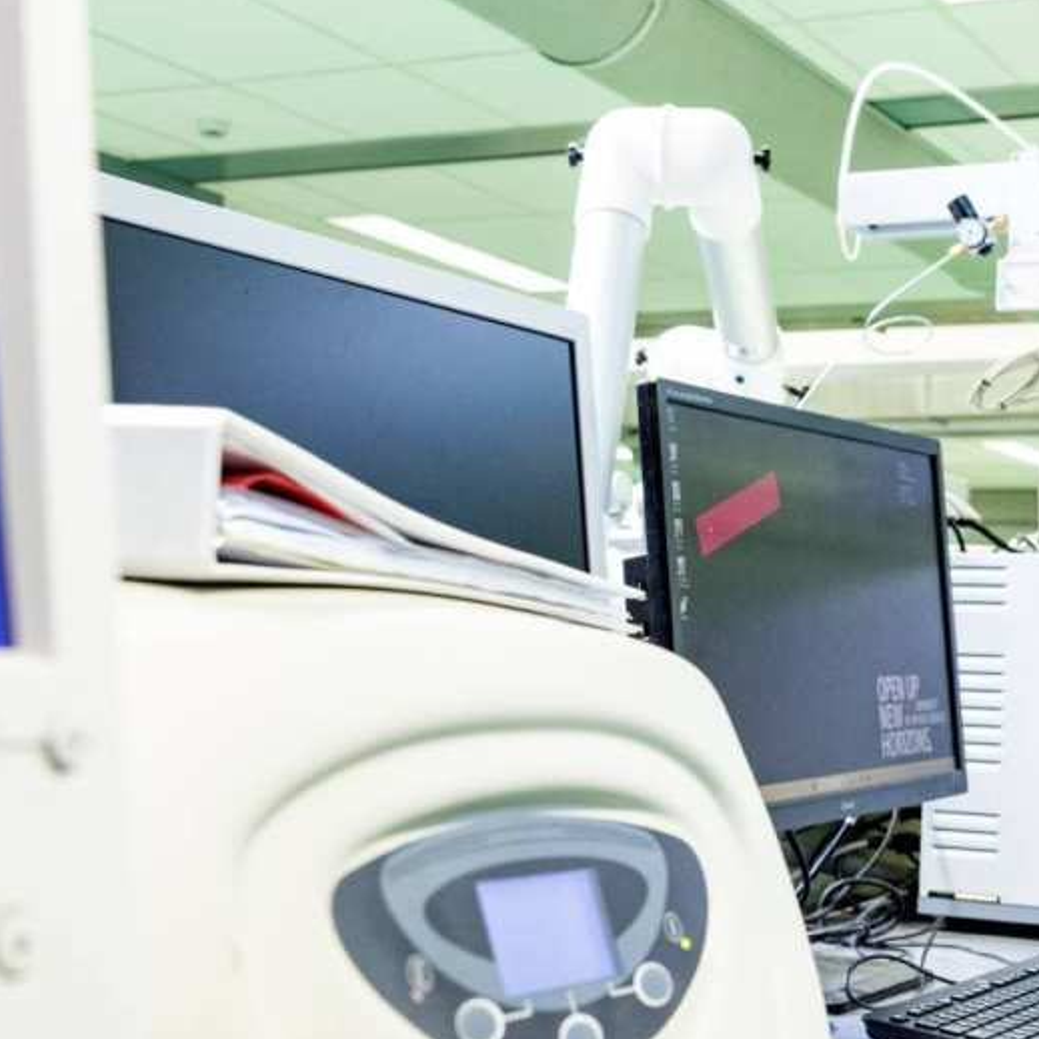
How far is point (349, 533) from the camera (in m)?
0.55
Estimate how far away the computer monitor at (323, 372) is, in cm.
119.3
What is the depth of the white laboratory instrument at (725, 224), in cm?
163.1
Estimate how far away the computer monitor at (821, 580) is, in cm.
157.3
